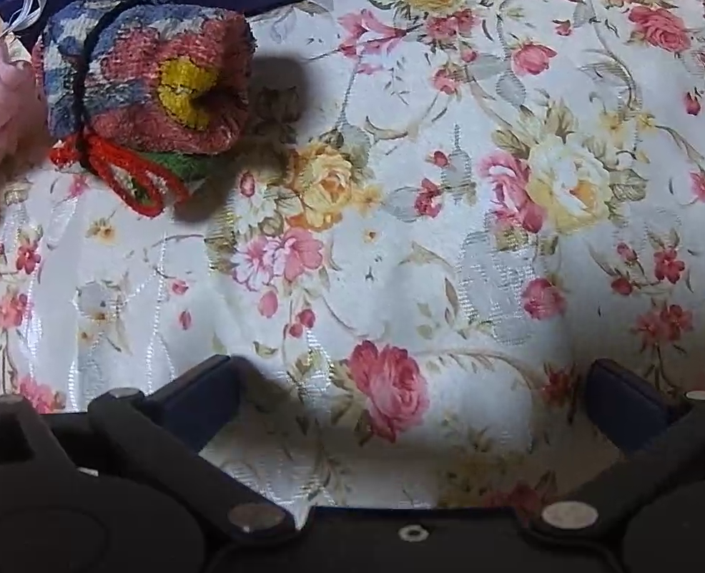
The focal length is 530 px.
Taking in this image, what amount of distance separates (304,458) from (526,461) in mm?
60

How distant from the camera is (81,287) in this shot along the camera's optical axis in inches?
6.10

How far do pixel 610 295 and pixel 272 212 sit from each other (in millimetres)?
102

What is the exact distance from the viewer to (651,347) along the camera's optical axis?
0.447ft

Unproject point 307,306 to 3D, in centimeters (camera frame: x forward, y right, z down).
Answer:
(14.9, -1.2, 0.6)

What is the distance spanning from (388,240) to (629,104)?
95mm

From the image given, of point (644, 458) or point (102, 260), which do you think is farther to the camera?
point (102, 260)

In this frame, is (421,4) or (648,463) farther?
(421,4)

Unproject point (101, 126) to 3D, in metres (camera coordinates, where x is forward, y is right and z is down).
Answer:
(0.128, -0.068, -0.041)

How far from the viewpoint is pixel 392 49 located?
0.167 m

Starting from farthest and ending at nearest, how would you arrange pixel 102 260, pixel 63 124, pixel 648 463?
pixel 102 260, pixel 63 124, pixel 648 463

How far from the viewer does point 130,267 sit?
0.155 meters

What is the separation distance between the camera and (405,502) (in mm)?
135

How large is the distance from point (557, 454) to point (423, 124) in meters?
0.105

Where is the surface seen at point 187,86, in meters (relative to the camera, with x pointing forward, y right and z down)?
(0.120, -0.041, -0.048)

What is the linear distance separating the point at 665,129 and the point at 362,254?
0.361 ft

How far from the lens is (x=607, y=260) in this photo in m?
0.144

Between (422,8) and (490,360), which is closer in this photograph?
(490,360)

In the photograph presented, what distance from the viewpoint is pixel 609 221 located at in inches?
5.75

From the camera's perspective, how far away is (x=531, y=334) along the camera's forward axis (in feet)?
0.463

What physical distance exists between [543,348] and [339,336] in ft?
0.185

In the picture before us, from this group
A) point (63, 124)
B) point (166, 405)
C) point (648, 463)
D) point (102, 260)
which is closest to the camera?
point (648, 463)

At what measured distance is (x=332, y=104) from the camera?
0.535 ft
